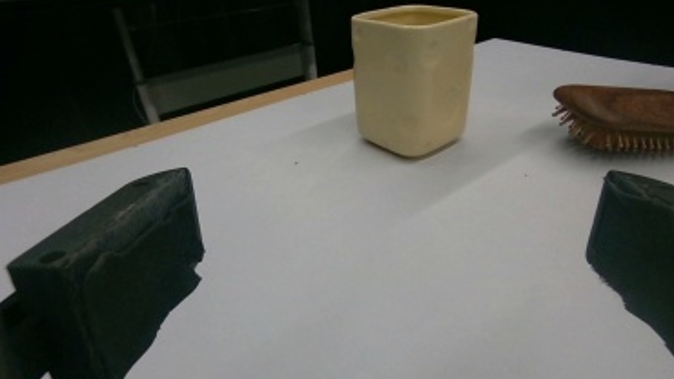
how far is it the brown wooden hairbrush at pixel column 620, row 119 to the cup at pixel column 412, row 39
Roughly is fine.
It comes to 18 cm.
